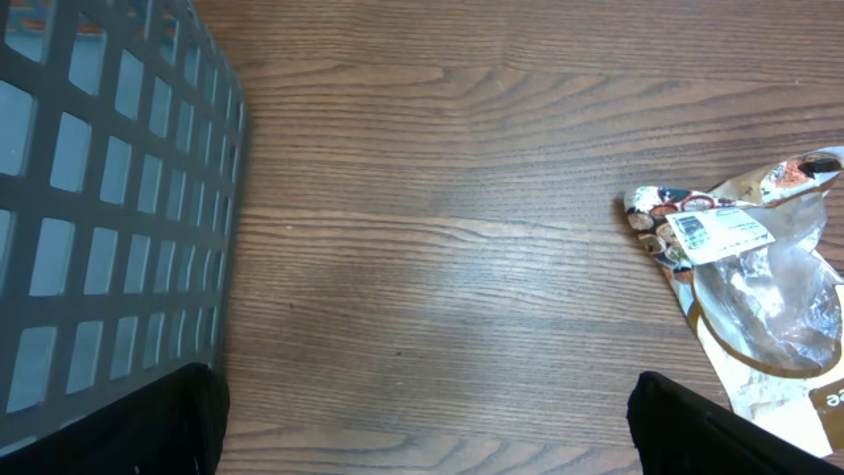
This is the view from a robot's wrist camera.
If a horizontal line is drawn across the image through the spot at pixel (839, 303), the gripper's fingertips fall below it.
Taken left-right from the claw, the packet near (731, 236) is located 22.7 cm to the right.
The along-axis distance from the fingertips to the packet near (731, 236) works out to 21.2 cm.
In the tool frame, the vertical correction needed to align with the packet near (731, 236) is 6.4 cm down.
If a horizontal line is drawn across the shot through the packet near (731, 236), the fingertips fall below it.
